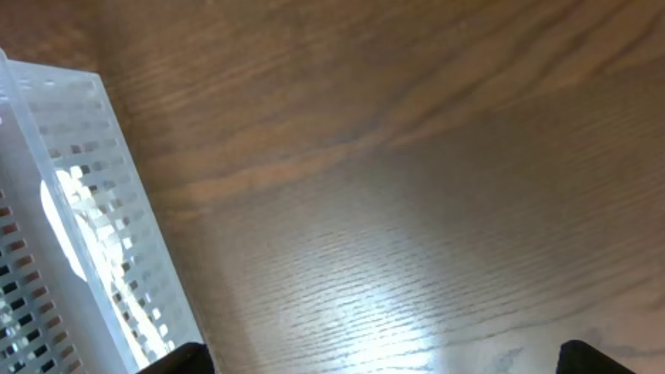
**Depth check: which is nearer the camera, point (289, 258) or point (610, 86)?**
Point (610, 86).

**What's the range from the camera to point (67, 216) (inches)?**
11.0 inches.

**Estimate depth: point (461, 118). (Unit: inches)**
12.3 inches.

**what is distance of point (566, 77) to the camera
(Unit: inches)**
11.6 inches.

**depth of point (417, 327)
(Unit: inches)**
13.8 inches.

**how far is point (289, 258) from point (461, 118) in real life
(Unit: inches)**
6.5 inches.

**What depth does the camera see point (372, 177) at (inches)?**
13.1 inches.

